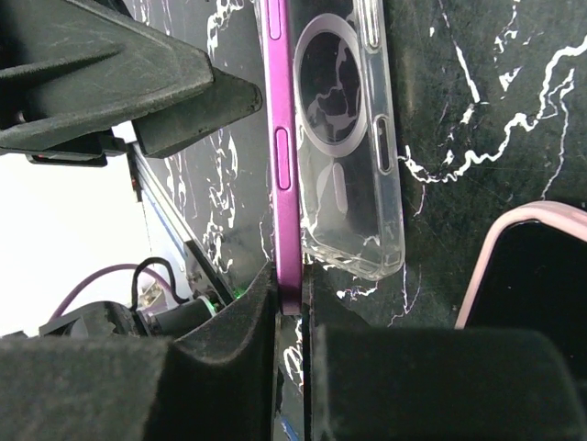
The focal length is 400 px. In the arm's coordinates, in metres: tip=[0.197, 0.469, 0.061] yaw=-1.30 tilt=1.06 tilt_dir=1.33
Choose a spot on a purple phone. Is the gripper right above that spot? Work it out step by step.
Purple phone: at (280, 98)
Going straight down, the gripper lands at: (375, 243)
Error right in the image ≈ 0.007 m (measured parallel to the ground, though from here the point appears left of the landing spot)
Error up in the image ≈ 0.063 m
Image right, in the arm's axes = (cos(yaw), sin(yaw)) = (cos(-1.30), sin(-1.30)) = (0.267, -0.964)
Image up, in the arm's axes = (-sin(yaw), cos(yaw)) = (0.964, 0.267)
Move = error right · image right + error up · image up = 0.007 · (0.267, -0.964) + 0.063 · (0.964, 0.267) = (0.063, 0.010) m
Goal = tip + move = (0.197, 0.469) + (0.063, 0.010) = (0.260, 0.479) m
Distance to move = √(0.063² + 0.010²) = 0.064 m
Lined up (within 0.02 m)? 0.064 ≥ 0.02, so no
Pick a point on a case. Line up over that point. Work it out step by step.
Case: at (344, 119)
Going straight down, the gripper lands at: (375, 243)
Error right in the image ≈ -0.022 m
Error up in the image ≈ 0.049 m
Image right, in the arm's axes = (cos(yaw), sin(yaw)) = (cos(-1.30), sin(-1.30)) = (0.267, -0.964)
Image up, in the arm's axes = (-sin(yaw), cos(yaw)) = (0.964, 0.267)
Move = error right · image right + error up · image up = -0.022 · (0.267, -0.964) + 0.049 · (0.964, 0.267) = (0.041, 0.034) m
Goal = tip + move = (0.197, 0.469) + (0.041, 0.034) = (0.238, 0.503) m
Distance to move = √(0.041² + 0.034²) = 0.053 m
Lined up already (within 0.02 m)? 0.053 ≥ 0.02, so no
